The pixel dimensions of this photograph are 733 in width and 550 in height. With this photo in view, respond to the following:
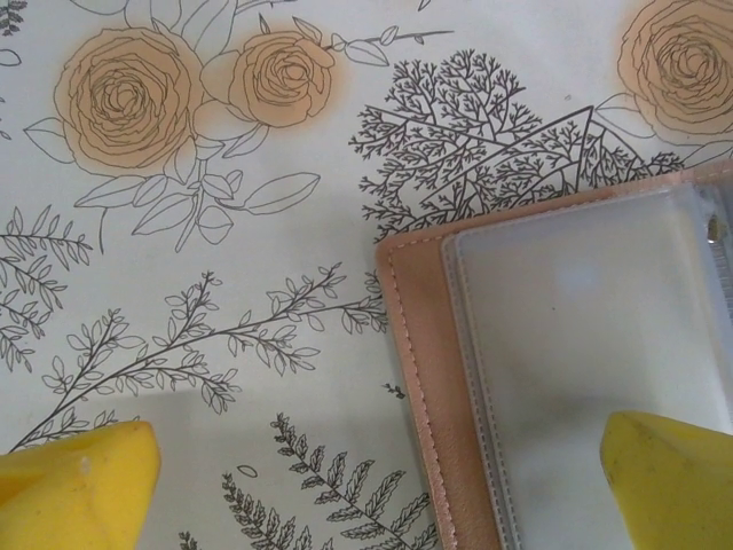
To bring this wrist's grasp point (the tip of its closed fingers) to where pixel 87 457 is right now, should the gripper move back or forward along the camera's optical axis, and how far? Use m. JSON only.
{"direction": "back", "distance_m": 0.018}

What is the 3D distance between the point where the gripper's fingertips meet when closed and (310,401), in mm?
24

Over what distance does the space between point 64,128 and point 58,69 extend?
0.054 feet

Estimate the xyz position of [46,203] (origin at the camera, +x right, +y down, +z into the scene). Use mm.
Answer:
(-86, -19, 117)

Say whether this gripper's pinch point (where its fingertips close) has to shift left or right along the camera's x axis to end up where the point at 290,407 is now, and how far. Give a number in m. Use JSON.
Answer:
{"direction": "left", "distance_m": 0.022}

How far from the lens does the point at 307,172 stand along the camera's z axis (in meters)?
0.115

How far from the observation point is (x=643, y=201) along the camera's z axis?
0.358ft

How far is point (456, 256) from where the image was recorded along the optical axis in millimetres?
111

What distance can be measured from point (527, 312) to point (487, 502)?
47 millimetres

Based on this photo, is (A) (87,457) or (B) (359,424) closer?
(A) (87,457)

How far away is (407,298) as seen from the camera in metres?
0.111

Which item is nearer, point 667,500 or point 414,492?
point 667,500

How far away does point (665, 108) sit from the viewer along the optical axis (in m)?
0.112

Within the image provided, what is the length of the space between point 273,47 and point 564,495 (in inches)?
5.30

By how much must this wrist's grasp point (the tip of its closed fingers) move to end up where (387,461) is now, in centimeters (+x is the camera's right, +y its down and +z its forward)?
(0.2, 1.1, 1.6)

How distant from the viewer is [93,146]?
117 millimetres

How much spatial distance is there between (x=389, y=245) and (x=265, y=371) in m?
0.045

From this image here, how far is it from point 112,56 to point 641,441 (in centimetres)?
15.2

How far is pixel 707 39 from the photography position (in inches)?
4.44

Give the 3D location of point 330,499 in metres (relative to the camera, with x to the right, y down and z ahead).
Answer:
(-0.010, 0.055, 0.110)

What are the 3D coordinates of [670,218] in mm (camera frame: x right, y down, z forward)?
(74, -14, 109)

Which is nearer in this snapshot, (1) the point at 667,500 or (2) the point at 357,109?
(1) the point at 667,500

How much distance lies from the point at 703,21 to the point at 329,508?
0.155m

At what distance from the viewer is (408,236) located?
0.111m

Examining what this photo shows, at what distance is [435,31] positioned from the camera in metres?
0.115
